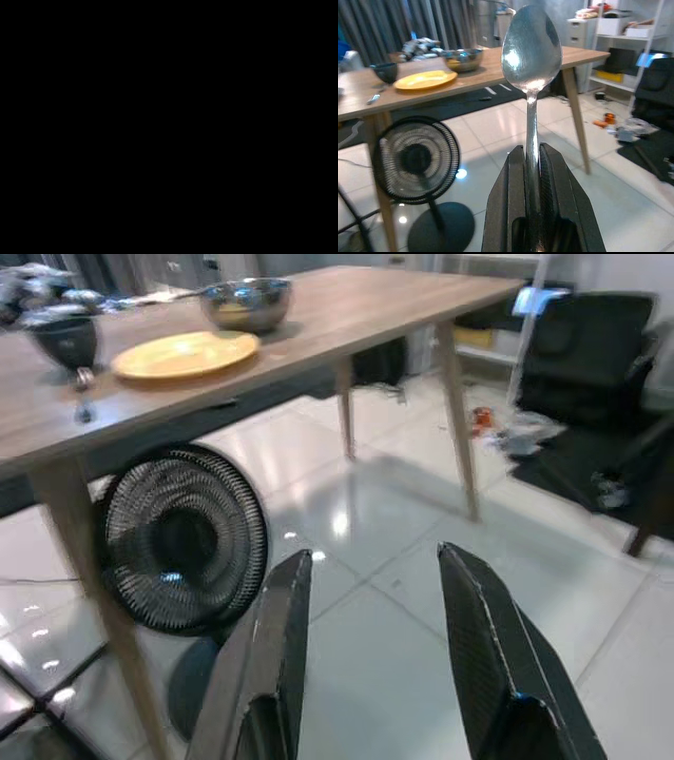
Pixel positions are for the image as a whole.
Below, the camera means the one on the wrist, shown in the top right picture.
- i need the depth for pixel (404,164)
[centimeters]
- Along the camera's viewing axis, pixel (404,164) is 67.8 centimeters out.
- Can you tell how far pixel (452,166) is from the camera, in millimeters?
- The distance between the lens and pixel (452,166) is 762 millimeters.
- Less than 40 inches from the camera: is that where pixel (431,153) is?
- yes
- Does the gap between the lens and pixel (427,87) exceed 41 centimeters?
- yes
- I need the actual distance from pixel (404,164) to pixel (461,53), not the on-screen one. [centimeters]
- The 3D distance between pixel (404,164) and pixel (461,53) comes to 42.8 centimeters.
